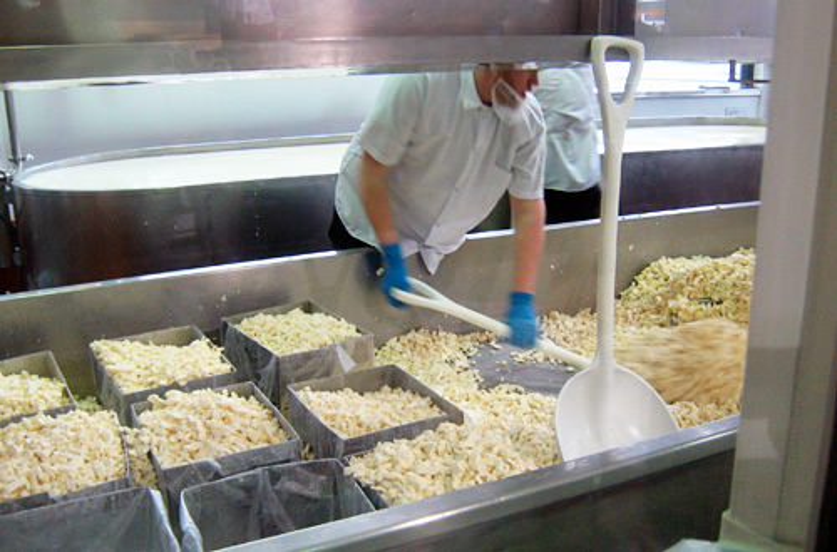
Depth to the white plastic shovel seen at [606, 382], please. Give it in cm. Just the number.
310.9
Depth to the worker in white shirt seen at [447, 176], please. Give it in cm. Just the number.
379.2
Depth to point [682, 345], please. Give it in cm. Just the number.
342.6
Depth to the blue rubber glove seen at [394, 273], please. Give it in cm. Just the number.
357.9
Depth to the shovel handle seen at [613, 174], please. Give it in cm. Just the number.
302.4
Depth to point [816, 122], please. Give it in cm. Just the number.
181.9
